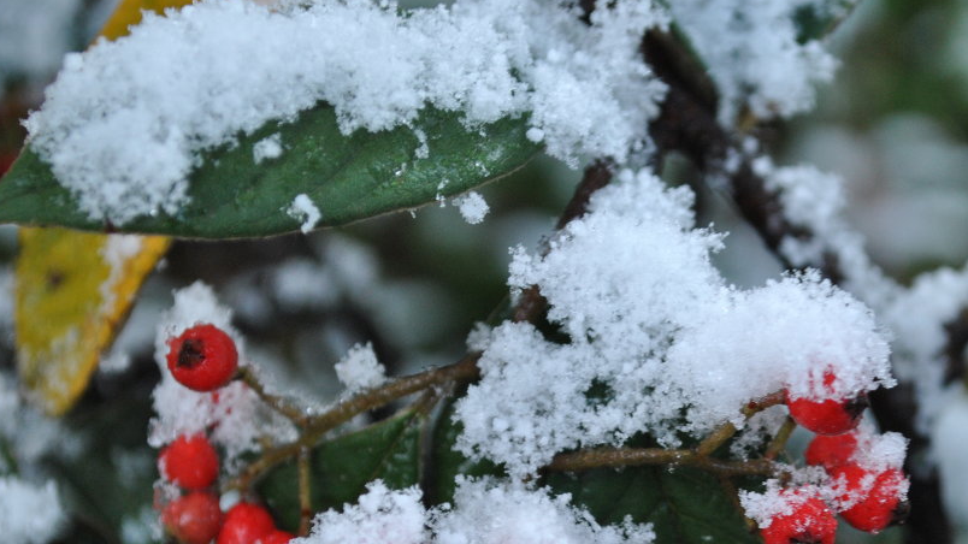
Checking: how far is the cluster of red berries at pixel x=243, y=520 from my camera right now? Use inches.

6 inches

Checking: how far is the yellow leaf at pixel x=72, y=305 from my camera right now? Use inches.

7 inches

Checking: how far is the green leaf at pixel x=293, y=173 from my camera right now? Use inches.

5 inches

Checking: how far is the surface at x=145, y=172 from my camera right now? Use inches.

5 inches

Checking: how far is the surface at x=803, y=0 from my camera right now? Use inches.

6 inches

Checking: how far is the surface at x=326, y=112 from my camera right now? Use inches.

5 inches

